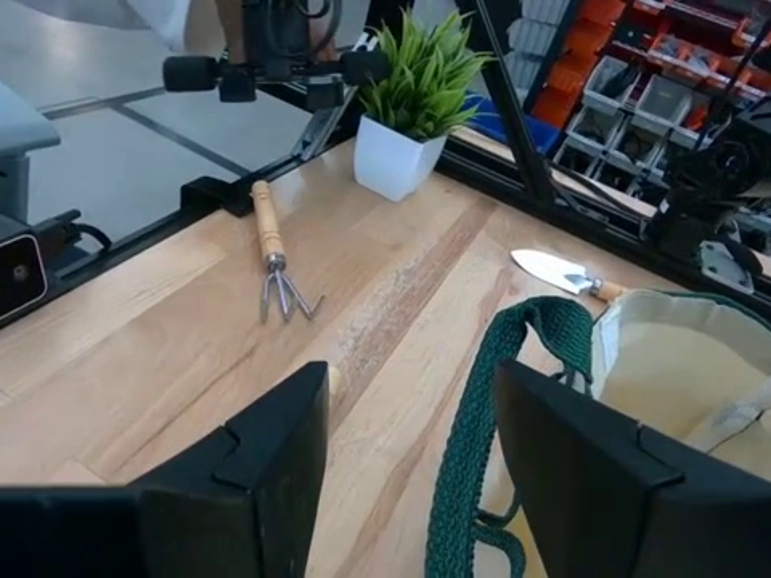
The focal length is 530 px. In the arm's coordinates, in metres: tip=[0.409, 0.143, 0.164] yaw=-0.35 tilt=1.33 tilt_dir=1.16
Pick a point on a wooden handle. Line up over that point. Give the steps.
Wooden handle: pixel (269, 235)
Where the gripper would land: below the image
Offset right in the image: about -0.051 m
Offset up in the image: about 0.266 m
Image right, in the arm's axes = (cos(yaw), sin(yaw)) = (cos(-0.35), sin(-0.35)) = (0.939, -0.343)
Image up, in the arm's axes = (-sin(yaw), cos(yaw)) = (0.343, 0.939)
Move = offset right * image right + offset up * image up = -0.051 * (0.939, -0.343) + 0.266 * (0.343, 0.939) = (0.043, 0.267) m
Target = tip + move = (0.409, 0.143) + (0.043, 0.267) = (0.452, 0.410) m
Length of the move = sqrt(0.043^2 + 0.267^2) = 0.270 m
Lined up to begin with (within 0.02 m)? 0.270 >= 0.02, so no
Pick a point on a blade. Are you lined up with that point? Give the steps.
Blade: pixel (546, 267)
Where the gripper would land: below the image
Offset right in the image: about 0.196 m
Offset up in the image: about 0.327 m
Image right, in the arm's axes = (cos(yaw), sin(yaw)) = (cos(-0.35), sin(-0.35)) = (0.939, -0.343)
Image up, in the arm's axes = (-sin(yaw), cos(yaw)) = (0.343, 0.939)
Move = offset right * image right + offset up * image up = 0.196 * (0.939, -0.343) + 0.327 * (0.343, 0.939) = (0.296, 0.240) m
Target = tip + move = (0.409, 0.143) + (0.296, 0.240) = (0.705, 0.383) m
Length of the move = sqrt(0.296^2 + 0.240^2) = 0.381 m
Lined up (within 0.02 m)? 0.381 >= 0.02, so no
